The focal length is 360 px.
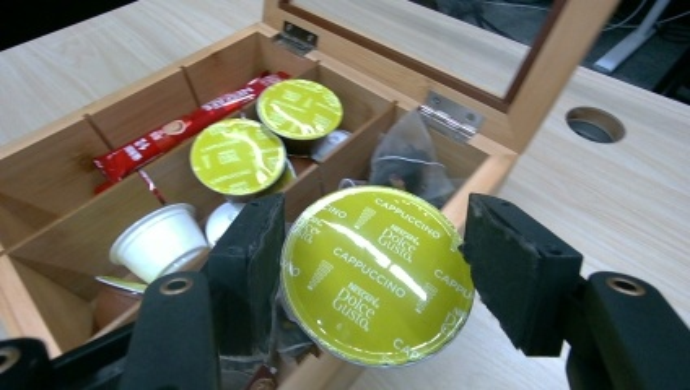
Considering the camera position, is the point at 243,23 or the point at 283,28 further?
the point at 243,23

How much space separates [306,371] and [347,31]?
217 mm

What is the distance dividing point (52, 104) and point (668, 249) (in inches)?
21.19

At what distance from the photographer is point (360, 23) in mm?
432

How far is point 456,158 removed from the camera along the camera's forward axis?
0.214 m

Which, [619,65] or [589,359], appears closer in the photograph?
[589,359]

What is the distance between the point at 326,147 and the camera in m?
0.245

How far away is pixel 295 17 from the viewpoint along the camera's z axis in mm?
268

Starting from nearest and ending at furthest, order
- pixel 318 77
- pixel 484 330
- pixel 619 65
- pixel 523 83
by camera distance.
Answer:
pixel 523 83, pixel 484 330, pixel 318 77, pixel 619 65

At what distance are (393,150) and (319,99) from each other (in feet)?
0.212

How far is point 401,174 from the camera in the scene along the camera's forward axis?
0.654 ft

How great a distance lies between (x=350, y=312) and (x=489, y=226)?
37 mm

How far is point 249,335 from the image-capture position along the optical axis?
6.8cm

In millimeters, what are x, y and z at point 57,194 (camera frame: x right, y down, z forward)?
(-190, 0, 233)

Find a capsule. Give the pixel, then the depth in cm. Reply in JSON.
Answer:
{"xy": [376, 273], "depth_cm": 8.4}

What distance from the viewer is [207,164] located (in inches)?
7.80

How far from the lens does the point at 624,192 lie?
0.273 meters

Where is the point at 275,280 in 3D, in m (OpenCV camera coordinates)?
(-0.016, 0.020, 0.083)
